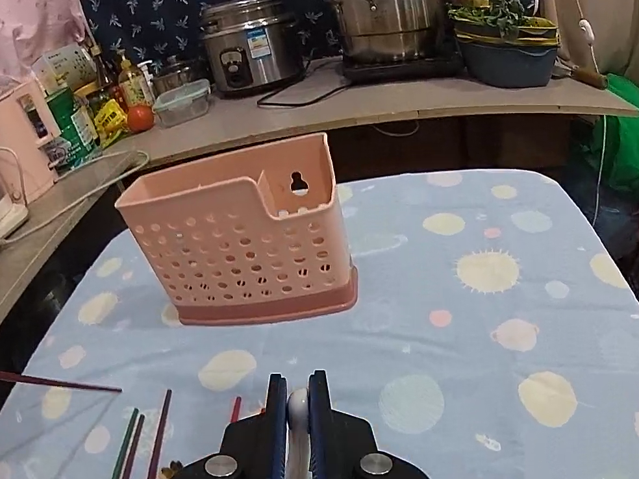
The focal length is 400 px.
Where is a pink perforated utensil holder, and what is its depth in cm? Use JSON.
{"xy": [240, 243], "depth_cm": 32.7}
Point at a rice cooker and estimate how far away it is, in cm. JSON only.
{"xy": [250, 42], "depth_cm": 84.3}
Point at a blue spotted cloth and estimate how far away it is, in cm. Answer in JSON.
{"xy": [523, 319], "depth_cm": 30.1}
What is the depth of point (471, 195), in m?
0.458
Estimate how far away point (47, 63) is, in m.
0.916
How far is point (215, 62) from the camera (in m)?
0.897
